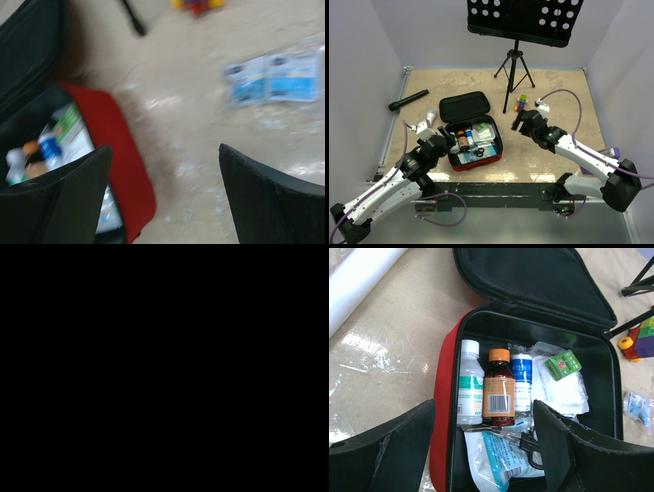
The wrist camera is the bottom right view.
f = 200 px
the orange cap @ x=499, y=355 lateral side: right
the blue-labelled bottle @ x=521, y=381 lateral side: right
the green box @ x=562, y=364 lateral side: right
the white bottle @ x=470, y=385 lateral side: left
